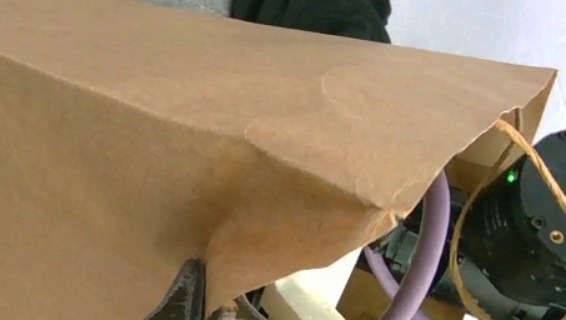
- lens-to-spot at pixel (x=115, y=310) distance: 15 cm
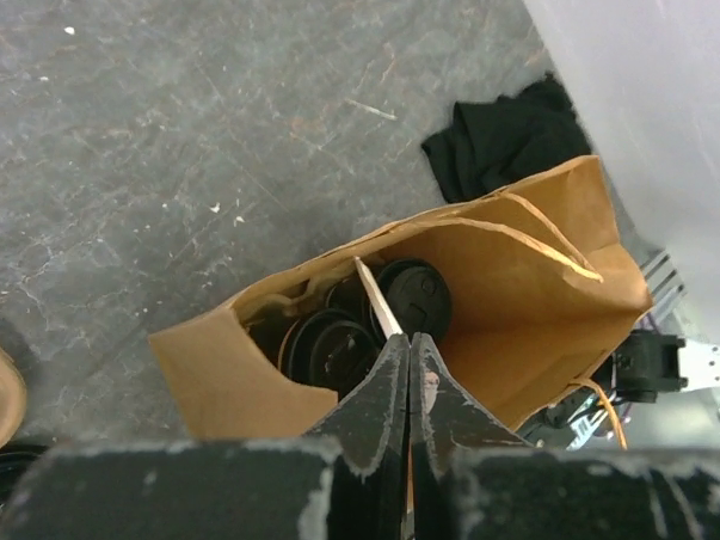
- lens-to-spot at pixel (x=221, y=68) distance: 56 cm
